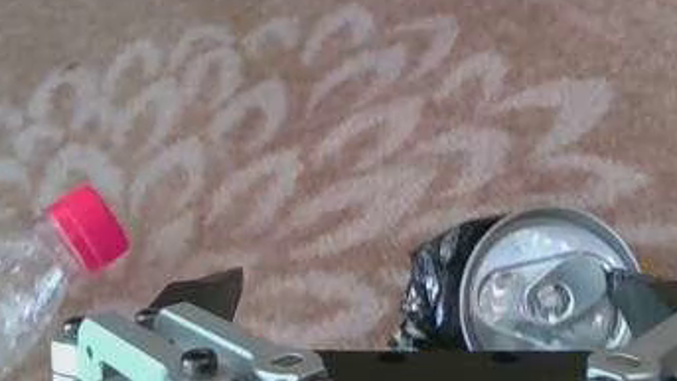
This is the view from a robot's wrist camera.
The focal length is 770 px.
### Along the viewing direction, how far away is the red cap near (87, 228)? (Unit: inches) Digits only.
11.2

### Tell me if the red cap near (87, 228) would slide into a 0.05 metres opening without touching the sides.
Yes.

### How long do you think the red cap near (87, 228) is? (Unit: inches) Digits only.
1.2

